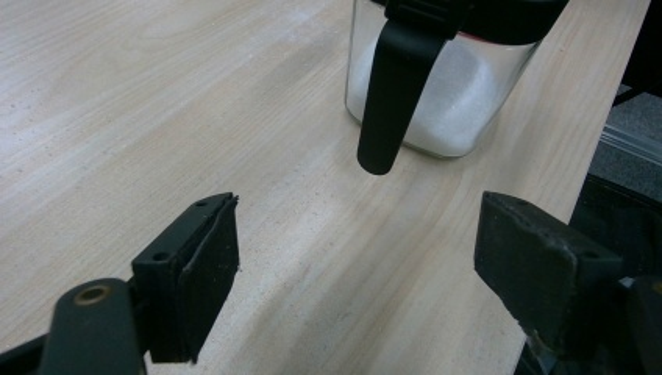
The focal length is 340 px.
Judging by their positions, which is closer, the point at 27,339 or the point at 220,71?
the point at 27,339

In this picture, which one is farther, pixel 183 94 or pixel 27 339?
pixel 183 94

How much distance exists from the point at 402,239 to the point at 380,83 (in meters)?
0.070

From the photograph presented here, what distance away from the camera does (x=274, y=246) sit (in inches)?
5.68

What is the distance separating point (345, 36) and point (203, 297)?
19.9cm

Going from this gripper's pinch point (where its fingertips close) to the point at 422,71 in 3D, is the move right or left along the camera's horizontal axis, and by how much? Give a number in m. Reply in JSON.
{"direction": "right", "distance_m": 0.018}

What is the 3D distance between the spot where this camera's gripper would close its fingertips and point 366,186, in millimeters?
50

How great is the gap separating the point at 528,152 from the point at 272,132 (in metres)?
0.136

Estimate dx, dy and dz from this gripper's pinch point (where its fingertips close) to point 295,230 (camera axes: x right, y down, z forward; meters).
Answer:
(-0.025, 0.011, 0.035)

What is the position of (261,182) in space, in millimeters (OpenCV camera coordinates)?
(-33, -3, 161)

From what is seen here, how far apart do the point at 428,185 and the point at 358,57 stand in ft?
0.224

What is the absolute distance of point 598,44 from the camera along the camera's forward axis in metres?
0.235

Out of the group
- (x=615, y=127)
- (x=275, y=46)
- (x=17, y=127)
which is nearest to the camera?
(x=17, y=127)

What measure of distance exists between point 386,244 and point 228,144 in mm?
92

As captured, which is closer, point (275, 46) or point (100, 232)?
point (100, 232)

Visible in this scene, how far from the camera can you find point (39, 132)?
169 millimetres

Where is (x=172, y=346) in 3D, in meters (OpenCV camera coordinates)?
(-0.031, 0.031, 0.066)

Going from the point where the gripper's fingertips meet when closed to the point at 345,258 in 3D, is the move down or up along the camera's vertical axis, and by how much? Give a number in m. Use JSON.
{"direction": "down", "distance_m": 0.022}

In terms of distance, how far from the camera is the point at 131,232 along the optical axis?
0.144 metres

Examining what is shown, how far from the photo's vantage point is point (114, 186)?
15.5 centimetres

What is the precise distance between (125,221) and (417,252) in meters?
0.127

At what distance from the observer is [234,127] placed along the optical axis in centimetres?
17.8

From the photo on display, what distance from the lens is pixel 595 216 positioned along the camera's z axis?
30.7cm

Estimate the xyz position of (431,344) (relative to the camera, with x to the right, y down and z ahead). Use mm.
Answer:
(38, 59, 126)

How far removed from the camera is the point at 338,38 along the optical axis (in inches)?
8.79

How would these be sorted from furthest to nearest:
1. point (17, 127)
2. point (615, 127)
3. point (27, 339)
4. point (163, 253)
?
point (615, 127) > point (17, 127) > point (27, 339) > point (163, 253)

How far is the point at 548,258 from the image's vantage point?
70mm
